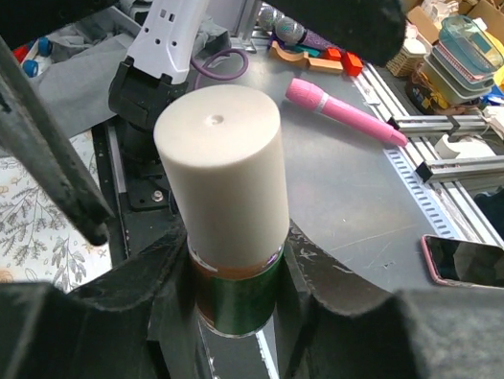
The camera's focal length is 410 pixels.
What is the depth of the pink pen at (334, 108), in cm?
73.7
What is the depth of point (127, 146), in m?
0.549
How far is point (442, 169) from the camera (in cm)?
71.1
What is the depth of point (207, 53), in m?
0.747
